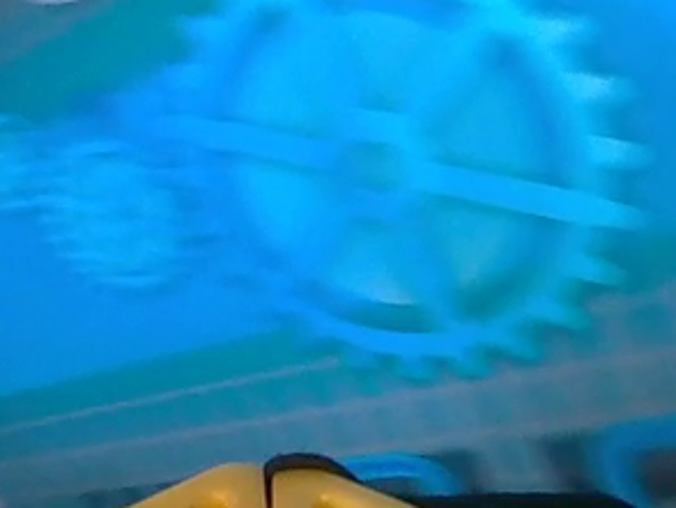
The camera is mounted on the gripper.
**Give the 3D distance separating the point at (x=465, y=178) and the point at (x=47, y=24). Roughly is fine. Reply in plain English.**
Approximately 29 centimetres.

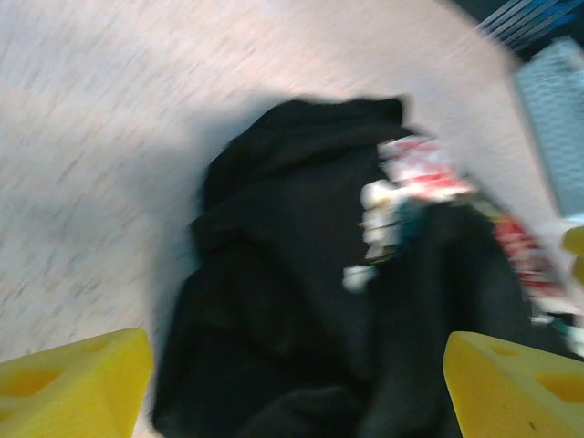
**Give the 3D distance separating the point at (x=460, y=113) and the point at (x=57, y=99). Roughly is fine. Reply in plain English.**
Approximately 44 centimetres.

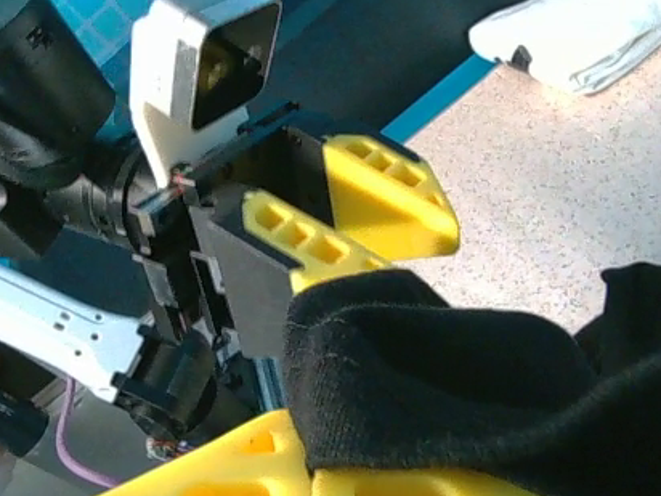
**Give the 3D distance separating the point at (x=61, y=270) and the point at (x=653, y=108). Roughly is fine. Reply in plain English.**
Approximately 71 centimetres.

